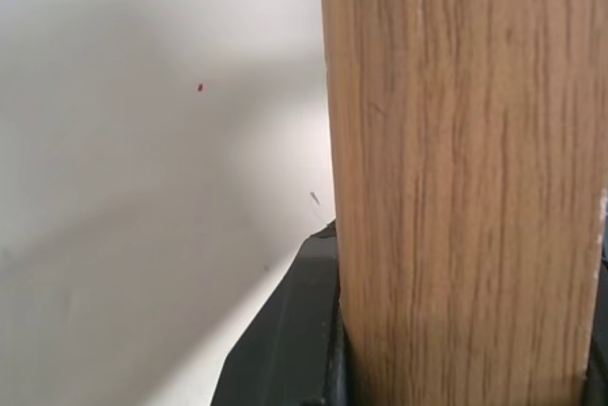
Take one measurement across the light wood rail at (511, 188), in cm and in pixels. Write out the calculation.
Physical size: about 3.0 cm
Endpoints: (335, 188), (607, 188)
Size in pixels = 607 - 335 = 272 px
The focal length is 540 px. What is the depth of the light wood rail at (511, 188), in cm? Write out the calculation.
Depth = focal length * physical size / size in pixels = 540 * 3.0 / 272 = 6.0 cm
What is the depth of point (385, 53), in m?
0.055
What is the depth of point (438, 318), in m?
0.060
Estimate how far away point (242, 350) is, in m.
0.063
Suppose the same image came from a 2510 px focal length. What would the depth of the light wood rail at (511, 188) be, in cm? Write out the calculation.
Depth = focal length * physical size / size in pixels = 2510 * 3.0 / 272 = 27.7 cm
